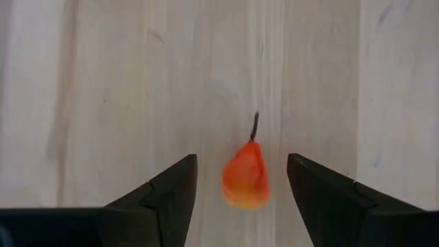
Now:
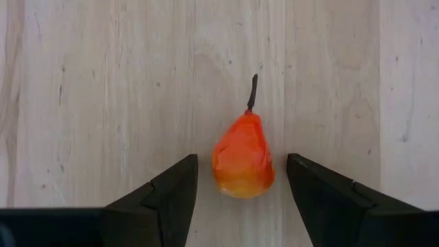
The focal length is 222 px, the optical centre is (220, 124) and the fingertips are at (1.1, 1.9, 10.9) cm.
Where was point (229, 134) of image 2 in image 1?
[235, 158]
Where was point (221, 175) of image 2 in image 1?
[228, 191]
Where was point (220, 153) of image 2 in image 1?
[228, 173]
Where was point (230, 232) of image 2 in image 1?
[233, 238]
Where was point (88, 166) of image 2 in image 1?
[122, 177]
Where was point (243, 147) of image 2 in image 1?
[246, 169]
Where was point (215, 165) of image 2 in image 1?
[224, 183]
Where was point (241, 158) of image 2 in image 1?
[244, 178]
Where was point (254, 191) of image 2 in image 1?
[254, 204]
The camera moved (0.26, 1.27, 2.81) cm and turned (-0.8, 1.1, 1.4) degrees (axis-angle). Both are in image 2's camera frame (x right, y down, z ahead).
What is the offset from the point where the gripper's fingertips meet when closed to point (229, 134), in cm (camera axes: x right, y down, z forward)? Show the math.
Match in image 1: (235, 158)
Lens distortion: small
Corrected for the turn = (235, 158) rotated by (0.8, -1.1, -1.4) degrees = (231, 154)
Disparity in y = 154 - 134 = 20 px
Pixels from centre = 154 - 124 = 30 px
Depth = (focal length * move down - pixels from centre * move ahead) / disparity = (222 * 1.27 - 30 * 2.81) / 20 = (281.94 - 84.3) / 20 = 197.64 / 20 = 9.9 cm
Right of the camera = (x - centre x) * depth / focal length = (229 - 220) * 9.9 / 222 = 0.4 cm
Down from the camera = (y - centre y) * depth / focal length = (134 - 124) * 9.9 / 222 = 0.4 cm
From the fingertips = (right, down, depth) - fingertips = (0.4, 0.4, 9.9) - (1.1, 1.9, 10.9) = (-0.7, -1.5, -1.0) cm
Would closing now pinch that exact spot? maybe
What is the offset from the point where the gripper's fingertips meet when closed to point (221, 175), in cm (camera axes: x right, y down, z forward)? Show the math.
Match in image 1: (228, 191)
Lens distortion: small
Corrected for the turn = (228, 191) rotated by (0.8, -1.1, -1.4) degrees = (225, 187)
Disparity in y = 187 - 175 = 12 px
Pixels from centre = 187 - 124 = 63 px
Depth = (focal length * move down - pixels from centre * move ahead) / disparity = (222 * 1.27 - 63 * 2.81) / 12 = (281.94 - 177.03) / 12 = 104.91 / 12 = 8.7 cm
Right of the camera = (x - centre x) * depth / focal length = (221 - 220) * 8.7 / 222 = 0.0 cm
Down from the camera = (y - centre y) * depth / focal length = (175 - 124) * 8.7 / 222 = 2.0 cm
From the fingertips = (right, down, depth) - fingertips = (0.0, 2.0, 8.7) - (1.1, 1.9, 10.9) = (-1.1, 0.1, -2.2) cm
Would closing now pinch that exact spot? yes
